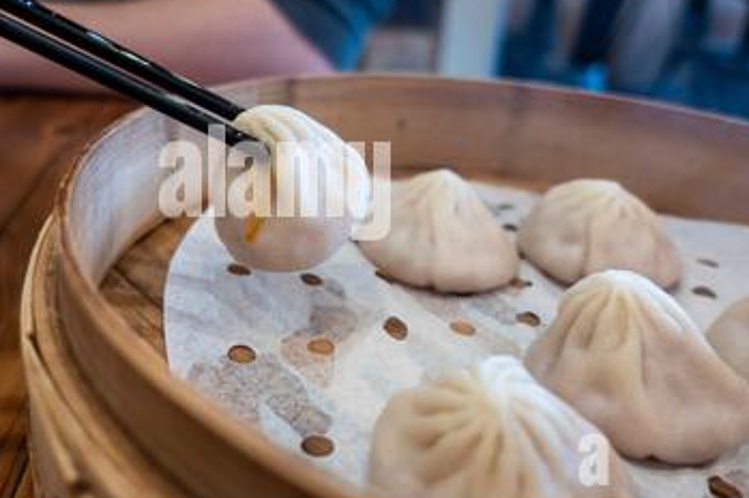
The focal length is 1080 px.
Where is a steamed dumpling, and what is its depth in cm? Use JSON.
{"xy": [490, 445], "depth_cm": 25.4}
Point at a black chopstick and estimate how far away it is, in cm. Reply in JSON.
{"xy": [16, 3], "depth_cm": 28.7}
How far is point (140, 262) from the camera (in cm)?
34.0
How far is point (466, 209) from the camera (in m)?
0.367
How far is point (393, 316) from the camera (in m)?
0.330
